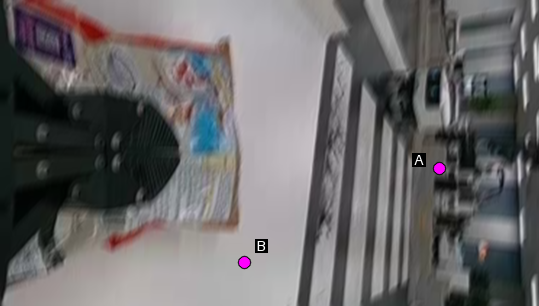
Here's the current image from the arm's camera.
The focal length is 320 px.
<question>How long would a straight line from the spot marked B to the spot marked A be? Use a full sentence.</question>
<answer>In the real scene, the spot marked B and the spot marked A are separated by 9.08 m, point to point.</answer>
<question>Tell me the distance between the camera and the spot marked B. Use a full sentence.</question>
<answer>The spot marked B has a depth from the camera of 0.38 m.</answer>
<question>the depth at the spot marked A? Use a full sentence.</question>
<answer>The z-distance from the camera to the spot marked A is 8.22 m.</answer>
